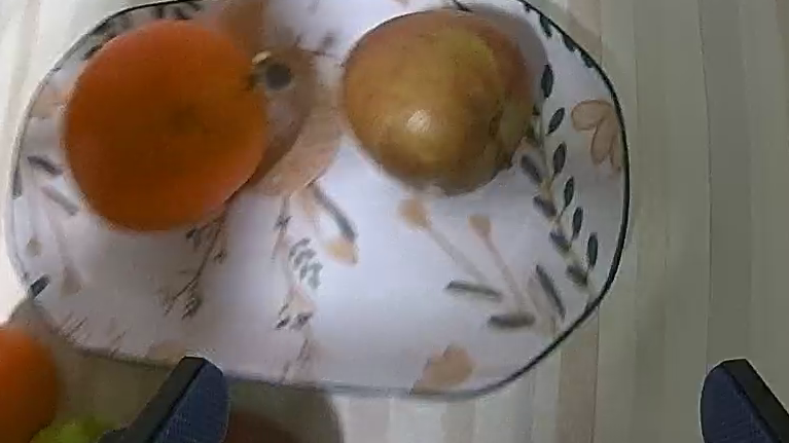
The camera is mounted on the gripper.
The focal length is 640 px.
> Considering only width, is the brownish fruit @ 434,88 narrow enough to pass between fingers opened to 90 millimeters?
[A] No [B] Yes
[B] Yes
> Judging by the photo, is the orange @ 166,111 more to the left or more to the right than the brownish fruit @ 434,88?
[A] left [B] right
[A] left
